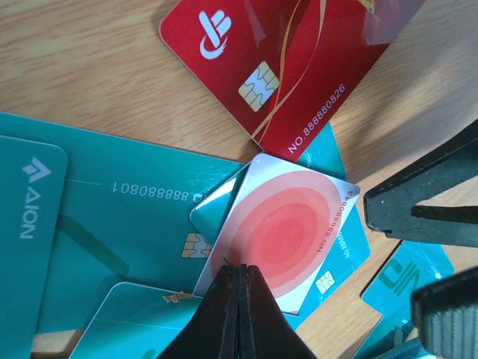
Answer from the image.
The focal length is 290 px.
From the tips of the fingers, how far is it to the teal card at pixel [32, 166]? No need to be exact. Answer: Around 7 cm to the teal card at pixel [32, 166].
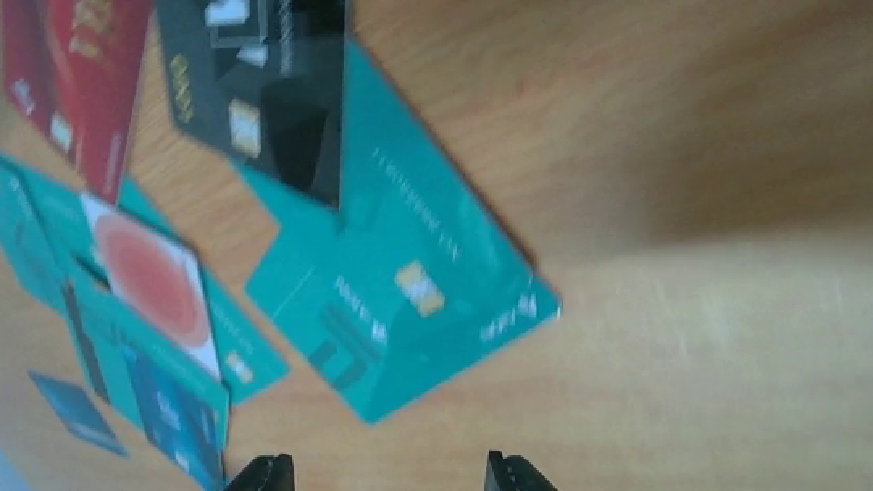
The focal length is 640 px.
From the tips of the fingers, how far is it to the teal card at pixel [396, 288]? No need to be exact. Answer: Around 6 cm to the teal card at pixel [396, 288].
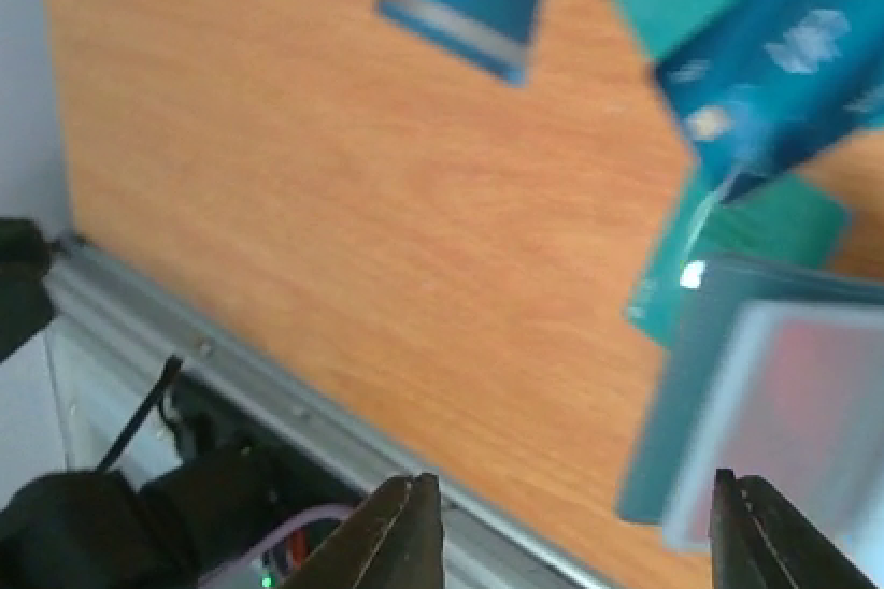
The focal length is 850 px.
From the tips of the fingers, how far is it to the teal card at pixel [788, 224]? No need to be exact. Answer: Around 19 cm to the teal card at pixel [788, 224].
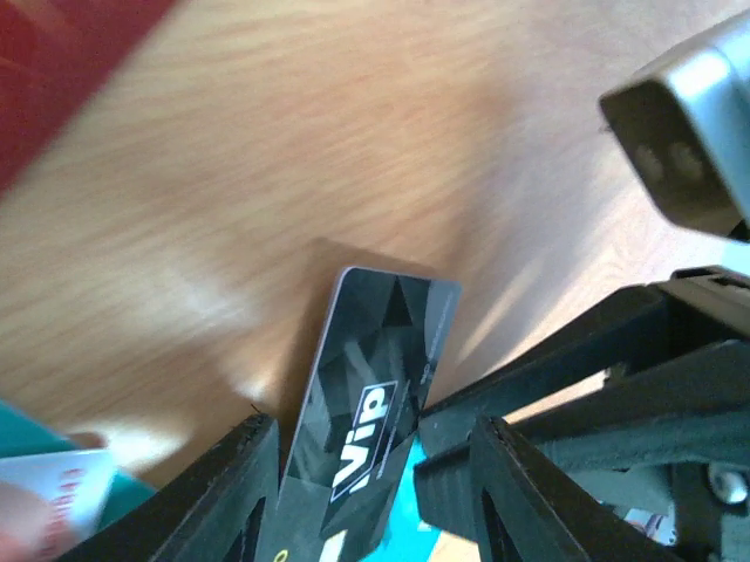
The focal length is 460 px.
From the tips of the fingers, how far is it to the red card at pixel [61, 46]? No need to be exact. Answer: Around 8 cm to the red card at pixel [61, 46].
